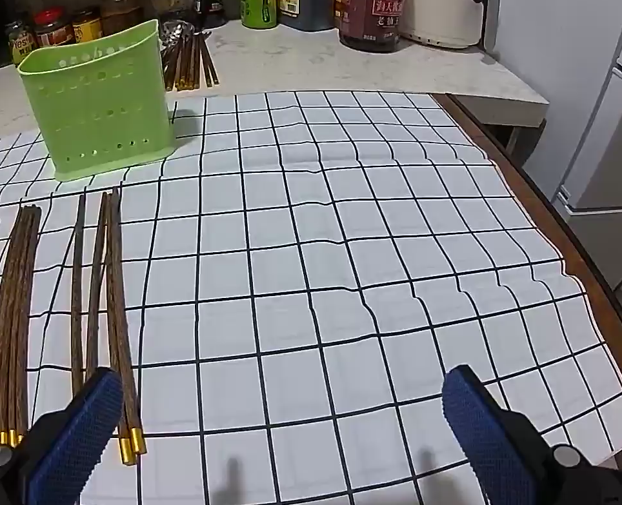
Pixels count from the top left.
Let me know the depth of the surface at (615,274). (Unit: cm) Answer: About 77.9 centimetres.
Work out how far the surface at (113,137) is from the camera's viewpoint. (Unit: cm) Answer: About 35.3 centimetres.
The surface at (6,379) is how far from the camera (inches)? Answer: About 8.2 inches.
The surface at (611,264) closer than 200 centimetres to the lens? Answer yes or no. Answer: Yes.
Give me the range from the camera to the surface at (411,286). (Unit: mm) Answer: About 292 millimetres.
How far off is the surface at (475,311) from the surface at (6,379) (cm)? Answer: About 34.7 centimetres.
